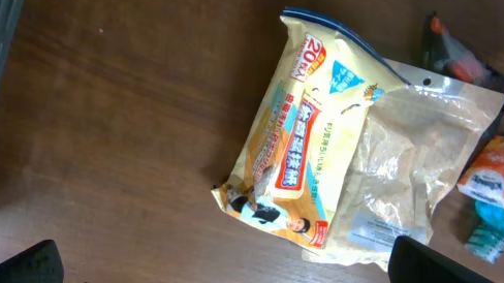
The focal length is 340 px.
[request] If the white label at column 375, row 232 were packed so it is in the same image column as the orange-and-yellow packet at column 279, row 194, would that mean pushing it left?
[reply] yes
[request] Seen from the camera, to align the gripper with the orange-and-yellow packet at column 279, row 194, should I move the orange-and-yellow packet at column 279, row 194 left or right?
[reply] left
